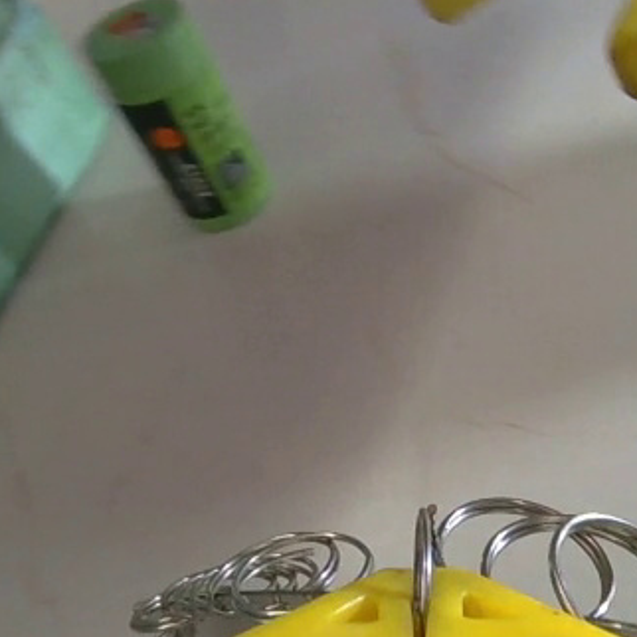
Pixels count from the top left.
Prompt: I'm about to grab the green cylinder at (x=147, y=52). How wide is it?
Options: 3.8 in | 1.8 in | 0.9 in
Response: 1.8 in

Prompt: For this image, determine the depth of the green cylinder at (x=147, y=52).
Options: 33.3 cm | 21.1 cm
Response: 33.3 cm

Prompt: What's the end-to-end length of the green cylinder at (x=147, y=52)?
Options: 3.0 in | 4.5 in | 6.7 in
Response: 4.5 in

